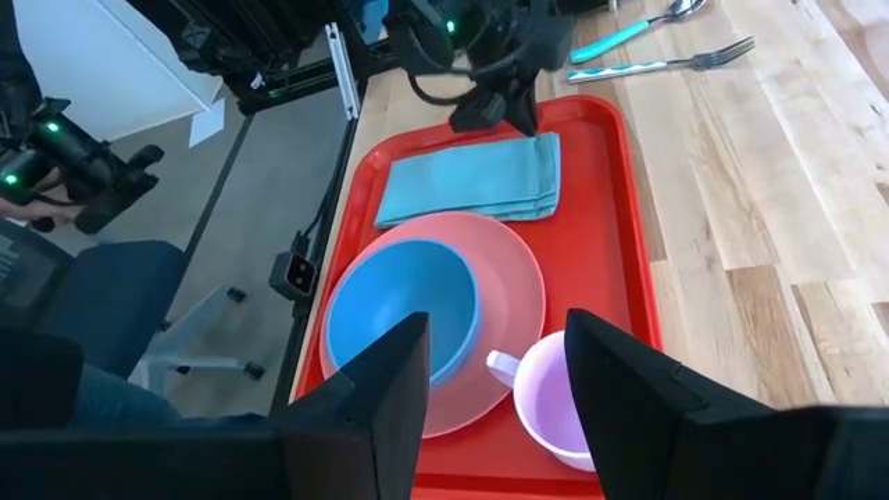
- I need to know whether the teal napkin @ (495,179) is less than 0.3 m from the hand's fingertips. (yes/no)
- No.
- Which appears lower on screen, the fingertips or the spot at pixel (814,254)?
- The fingertips.
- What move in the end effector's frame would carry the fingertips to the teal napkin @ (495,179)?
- 0.039 m to the right, then 0.054 m down, then 0.437 m forward.
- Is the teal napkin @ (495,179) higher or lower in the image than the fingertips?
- Higher.
